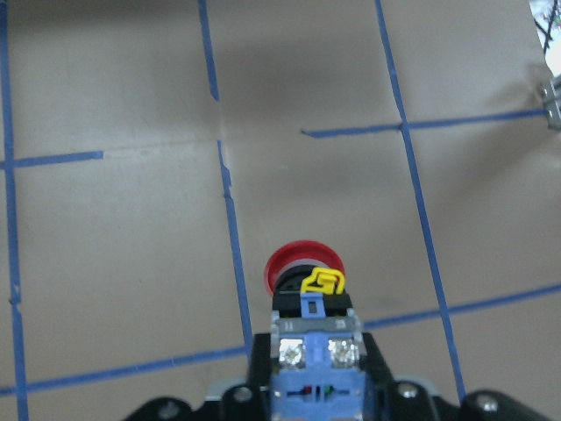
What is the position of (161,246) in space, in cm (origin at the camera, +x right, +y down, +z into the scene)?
(-13.8, 4.1, 46.6)

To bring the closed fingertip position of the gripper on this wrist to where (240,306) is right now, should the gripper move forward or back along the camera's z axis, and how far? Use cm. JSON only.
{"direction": "forward", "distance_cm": 30.6}

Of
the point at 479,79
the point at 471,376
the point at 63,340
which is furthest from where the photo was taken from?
the point at 479,79

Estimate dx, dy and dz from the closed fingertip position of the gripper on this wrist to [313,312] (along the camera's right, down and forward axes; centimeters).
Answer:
(0.1, -1.6, 0.6)

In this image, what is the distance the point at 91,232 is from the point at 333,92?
0.340m

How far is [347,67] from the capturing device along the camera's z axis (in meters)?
0.539

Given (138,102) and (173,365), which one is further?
(138,102)

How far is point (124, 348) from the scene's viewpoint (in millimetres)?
442

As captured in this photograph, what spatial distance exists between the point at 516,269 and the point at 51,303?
556 millimetres

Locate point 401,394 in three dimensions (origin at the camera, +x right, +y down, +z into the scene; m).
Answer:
(0.032, 0.050, 0.111)

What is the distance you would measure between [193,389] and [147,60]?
0.392 m

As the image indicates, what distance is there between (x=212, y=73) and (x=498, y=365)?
0.503 m

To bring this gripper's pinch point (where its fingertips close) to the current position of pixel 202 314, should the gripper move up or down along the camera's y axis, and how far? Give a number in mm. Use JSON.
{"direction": "down", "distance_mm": 59}

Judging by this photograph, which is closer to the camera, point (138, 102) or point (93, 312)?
point (93, 312)

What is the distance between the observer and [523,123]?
56.0cm

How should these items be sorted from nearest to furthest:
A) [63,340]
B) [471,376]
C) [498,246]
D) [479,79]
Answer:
[63,340] < [471,376] < [498,246] < [479,79]

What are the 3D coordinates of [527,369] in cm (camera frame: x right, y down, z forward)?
(30.1, 19.5, 49.8)

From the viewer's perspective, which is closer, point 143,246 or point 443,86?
point 143,246

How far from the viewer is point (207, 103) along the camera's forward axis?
0.504m

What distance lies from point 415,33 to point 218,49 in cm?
27.1

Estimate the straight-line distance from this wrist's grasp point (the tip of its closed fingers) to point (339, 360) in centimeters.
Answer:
2.6

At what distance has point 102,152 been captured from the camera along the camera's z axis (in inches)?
18.76

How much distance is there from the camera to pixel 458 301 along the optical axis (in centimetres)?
50.2

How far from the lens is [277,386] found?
129mm

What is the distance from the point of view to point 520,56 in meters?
0.580

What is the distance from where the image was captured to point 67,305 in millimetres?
442

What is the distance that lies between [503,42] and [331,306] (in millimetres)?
578
